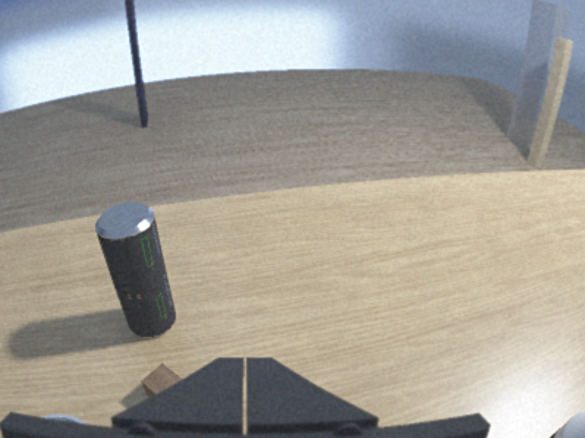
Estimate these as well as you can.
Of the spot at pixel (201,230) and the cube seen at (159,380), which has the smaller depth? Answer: The nearer one is the cube seen at (159,380).
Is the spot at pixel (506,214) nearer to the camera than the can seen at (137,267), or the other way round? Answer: The can seen at (137,267) sits closer.
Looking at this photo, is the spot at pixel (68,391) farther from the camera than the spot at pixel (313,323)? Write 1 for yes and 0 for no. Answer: 0
